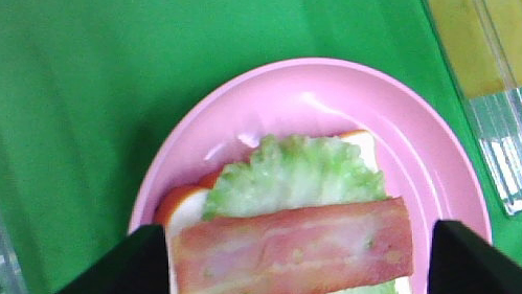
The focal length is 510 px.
Which side of the lettuce at 293,172, right or left from the camera's view, can a gripper come in from sideways with no risk of bumping the cheese slice at 485,70? left
If something were placed exactly halfway between the bacon at 237,266 and the cheese slice at 485,70, would it appear to the right of the bacon at 237,266? yes
